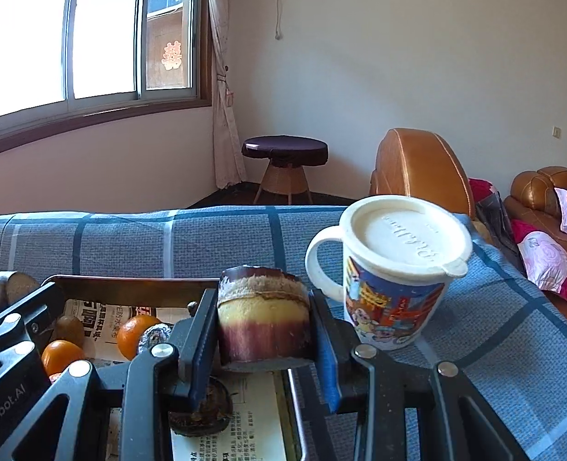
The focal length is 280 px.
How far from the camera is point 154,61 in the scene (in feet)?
4.954

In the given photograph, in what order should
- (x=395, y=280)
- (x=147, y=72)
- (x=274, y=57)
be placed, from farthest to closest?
(x=274, y=57) → (x=147, y=72) → (x=395, y=280)

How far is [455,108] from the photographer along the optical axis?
1.772 metres

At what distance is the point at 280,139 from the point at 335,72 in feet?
2.373

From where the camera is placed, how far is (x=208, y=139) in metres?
2.129

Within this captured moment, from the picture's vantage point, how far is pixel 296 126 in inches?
88.59

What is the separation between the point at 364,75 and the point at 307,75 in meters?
0.462

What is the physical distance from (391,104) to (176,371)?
7.543ft

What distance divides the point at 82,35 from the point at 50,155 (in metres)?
0.689

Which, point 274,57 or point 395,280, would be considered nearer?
point 395,280

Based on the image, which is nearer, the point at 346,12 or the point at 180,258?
the point at 180,258

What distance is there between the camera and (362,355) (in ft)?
0.245

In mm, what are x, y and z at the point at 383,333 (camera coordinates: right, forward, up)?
(76, 194, -77)

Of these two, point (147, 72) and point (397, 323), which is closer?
point (397, 323)

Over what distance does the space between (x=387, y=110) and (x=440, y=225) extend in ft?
6.950

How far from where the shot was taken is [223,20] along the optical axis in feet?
5.602

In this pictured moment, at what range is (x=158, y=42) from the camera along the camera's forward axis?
1477mm

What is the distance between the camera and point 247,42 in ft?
6.629

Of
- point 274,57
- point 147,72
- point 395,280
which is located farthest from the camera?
point 274,57

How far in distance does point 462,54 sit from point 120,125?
8.084 ft

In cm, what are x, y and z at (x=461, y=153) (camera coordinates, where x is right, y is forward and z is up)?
(145.8, 189.9, 60.7)

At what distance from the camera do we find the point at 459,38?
1500 mm

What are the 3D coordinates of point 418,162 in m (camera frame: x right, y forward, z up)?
(0.528, 0.987, 0.256)
